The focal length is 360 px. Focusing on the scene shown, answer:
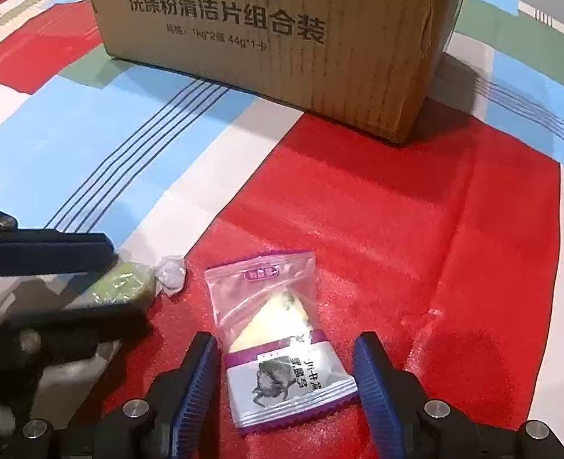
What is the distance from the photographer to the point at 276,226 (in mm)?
154

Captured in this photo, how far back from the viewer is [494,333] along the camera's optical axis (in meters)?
0.125

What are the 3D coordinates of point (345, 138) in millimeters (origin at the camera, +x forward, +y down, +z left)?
(183, -48, -33)

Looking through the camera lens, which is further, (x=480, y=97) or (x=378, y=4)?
(x=480, y=97)

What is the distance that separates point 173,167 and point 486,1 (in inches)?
18.00

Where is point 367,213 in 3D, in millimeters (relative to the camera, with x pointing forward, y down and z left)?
(157, -7, -38)

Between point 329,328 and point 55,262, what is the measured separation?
110 millimetres

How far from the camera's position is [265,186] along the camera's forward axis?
165mm

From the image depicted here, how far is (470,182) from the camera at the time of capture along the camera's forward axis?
0.167 m

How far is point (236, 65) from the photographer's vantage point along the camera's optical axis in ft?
0.615

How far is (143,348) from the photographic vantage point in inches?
4.91

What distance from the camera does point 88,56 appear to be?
9.88 inches

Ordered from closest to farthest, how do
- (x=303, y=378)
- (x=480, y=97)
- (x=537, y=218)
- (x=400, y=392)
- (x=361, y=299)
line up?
(x=400, y=392) < (x=303, y=378) < (x=361, y=299) < (x=537, y=218) < (x=480, y=97)

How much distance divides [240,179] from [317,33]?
78 mm

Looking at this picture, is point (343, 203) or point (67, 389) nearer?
point (67, 389)

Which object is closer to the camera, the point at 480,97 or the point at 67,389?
the point at 67,389

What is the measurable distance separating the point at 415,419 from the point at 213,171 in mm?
139

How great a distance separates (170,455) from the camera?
0.064 metres

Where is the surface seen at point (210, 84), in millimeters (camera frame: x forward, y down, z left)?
(212, -92, 45)

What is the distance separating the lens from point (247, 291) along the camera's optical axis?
0.129 metres

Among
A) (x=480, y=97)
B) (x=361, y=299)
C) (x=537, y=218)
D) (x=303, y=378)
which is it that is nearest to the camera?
(x=303, y=378)

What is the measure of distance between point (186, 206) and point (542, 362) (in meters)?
0.175

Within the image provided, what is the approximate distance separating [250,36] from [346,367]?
16.0 cm
